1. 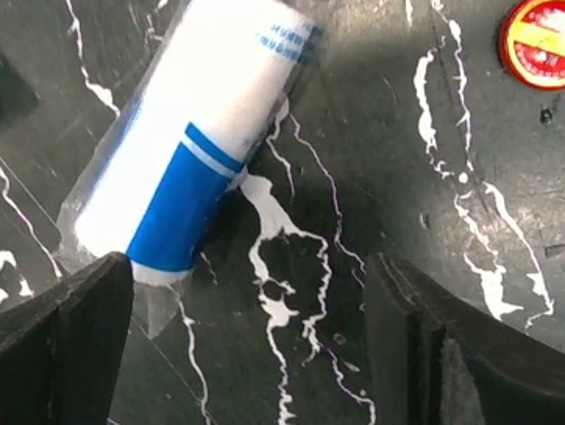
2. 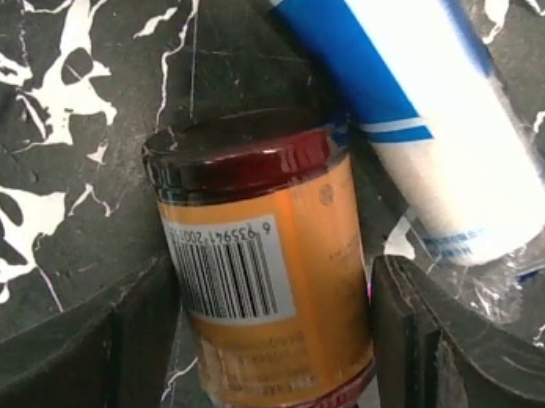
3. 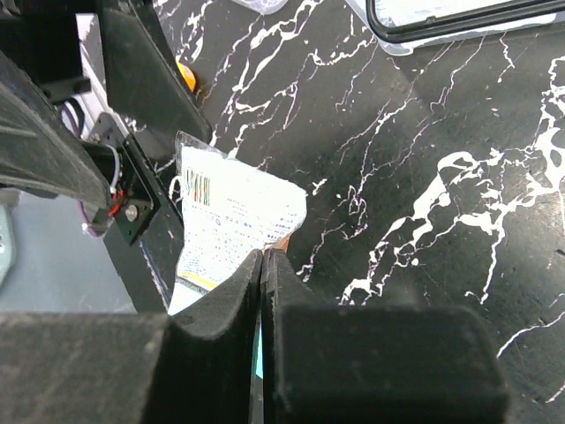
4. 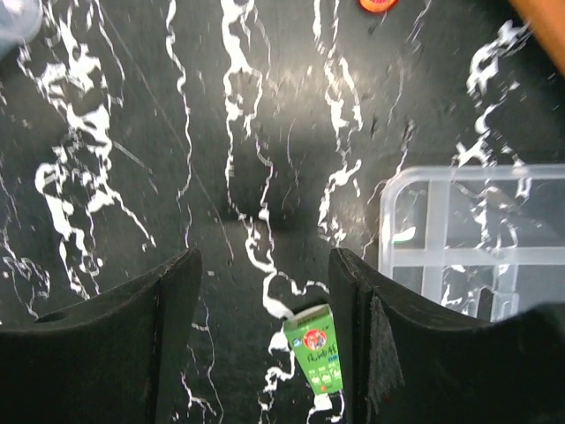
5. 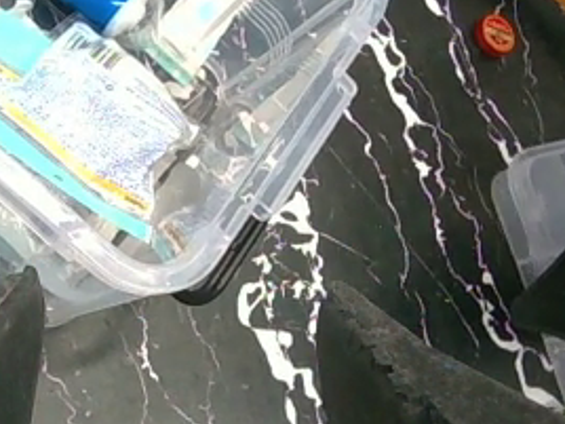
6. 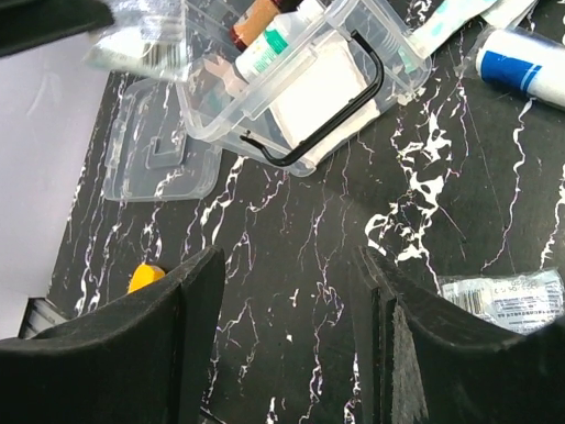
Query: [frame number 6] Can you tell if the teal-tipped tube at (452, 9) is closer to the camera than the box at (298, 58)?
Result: No
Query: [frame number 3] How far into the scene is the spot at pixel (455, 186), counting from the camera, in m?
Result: 0.212 m
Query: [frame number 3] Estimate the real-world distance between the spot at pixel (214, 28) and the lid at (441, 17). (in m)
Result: 0.274 m
